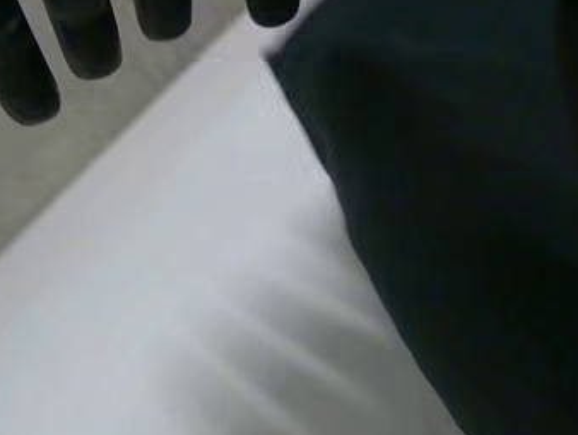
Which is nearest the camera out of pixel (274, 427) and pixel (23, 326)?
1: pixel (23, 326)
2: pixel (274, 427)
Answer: 2
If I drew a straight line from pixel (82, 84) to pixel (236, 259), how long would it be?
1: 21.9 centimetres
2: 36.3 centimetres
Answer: 2
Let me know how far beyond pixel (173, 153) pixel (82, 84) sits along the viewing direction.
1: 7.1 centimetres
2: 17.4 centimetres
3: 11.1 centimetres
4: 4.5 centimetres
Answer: 3
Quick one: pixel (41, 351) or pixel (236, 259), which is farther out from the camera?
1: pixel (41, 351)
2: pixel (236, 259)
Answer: 1
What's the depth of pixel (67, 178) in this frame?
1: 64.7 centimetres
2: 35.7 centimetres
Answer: 1
